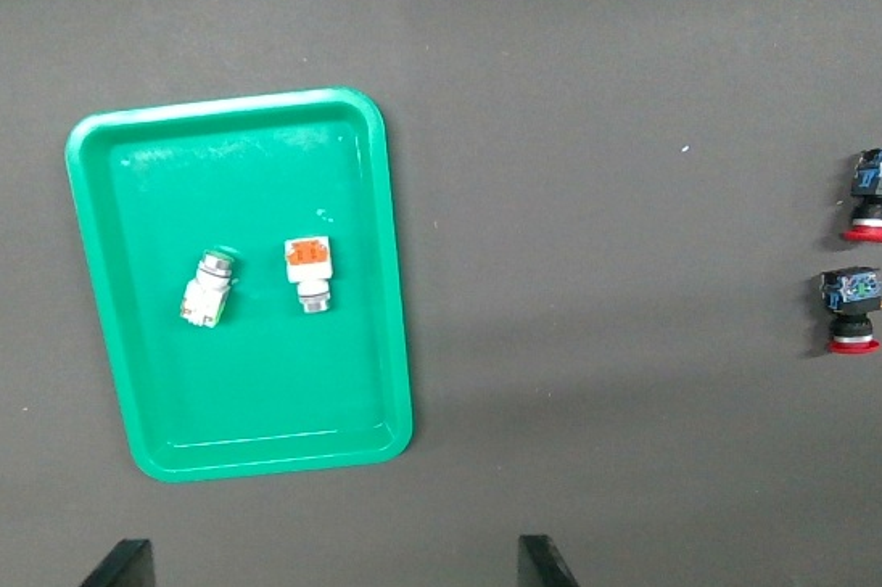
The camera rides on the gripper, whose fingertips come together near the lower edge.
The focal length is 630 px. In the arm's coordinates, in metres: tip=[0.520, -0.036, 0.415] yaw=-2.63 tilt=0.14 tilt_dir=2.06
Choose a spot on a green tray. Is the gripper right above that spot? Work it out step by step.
Green tray: at (282, 388)
Spot straight below the gripper: (367, 305)
Offset right in the picture: about -0.083 m
Offset up in the picture: about -0.078 m
Picture right, in the arm's axes = (cos(yaw), sin(yaw)) = (cos(-2.63), sin(-2.63)) = (-0.872, -0.490)
Picture up, in the arm's axes = (-sin(yaw), cos(yaw)) = (0.490, -0.872)
Move = offset right * picture right + offset up * picture up = -0.083 * (-0.872, -0.490) + (-0.078) * (0.490, -0.872) = (0.034, 0.109) m
New position = tip + move = (0.520, -0.036) + (0.034, 0.109) = (0.554, 0.073) m
Distance to move = sqrt(0.034^2 + 0.109^2) = 0.114 m
Lined up (within 0.02 m)? 0.114 >= 0.02, so no
